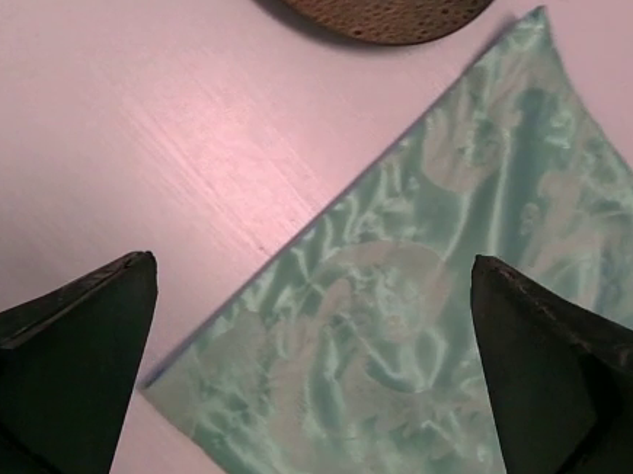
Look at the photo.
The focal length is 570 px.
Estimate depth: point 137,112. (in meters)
0.36
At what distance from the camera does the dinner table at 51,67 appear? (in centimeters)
34
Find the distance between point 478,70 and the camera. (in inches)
17
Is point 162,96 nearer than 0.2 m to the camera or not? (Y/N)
N.
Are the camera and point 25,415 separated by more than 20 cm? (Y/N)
N.
